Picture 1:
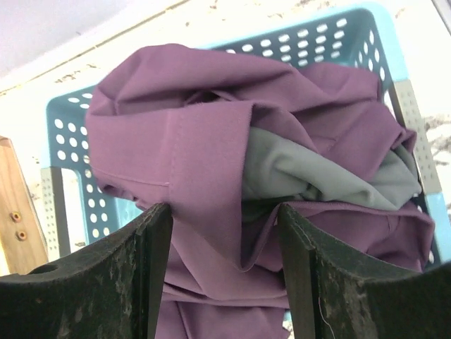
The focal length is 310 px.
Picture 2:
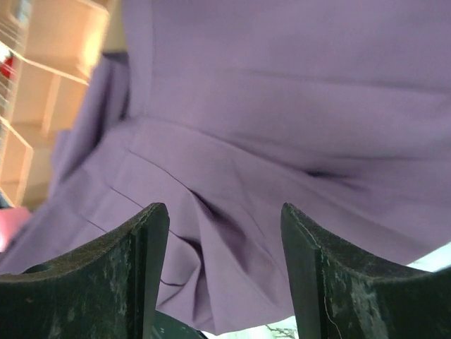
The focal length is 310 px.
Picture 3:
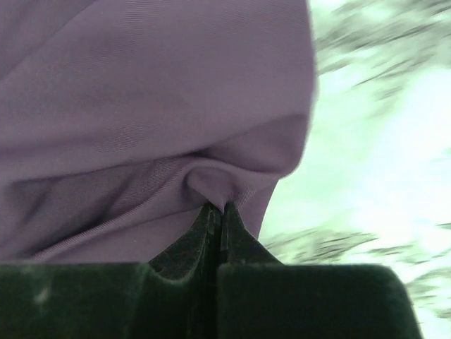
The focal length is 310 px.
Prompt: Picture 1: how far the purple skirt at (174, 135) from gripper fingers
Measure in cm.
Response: 4.6 centimetres

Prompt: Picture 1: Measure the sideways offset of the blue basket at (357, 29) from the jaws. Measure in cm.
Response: right by 10.4 centimetres

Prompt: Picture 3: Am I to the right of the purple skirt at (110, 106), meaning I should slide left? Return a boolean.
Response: true

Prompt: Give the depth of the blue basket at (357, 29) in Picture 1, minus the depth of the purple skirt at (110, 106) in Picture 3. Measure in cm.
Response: 9.6 centimetres

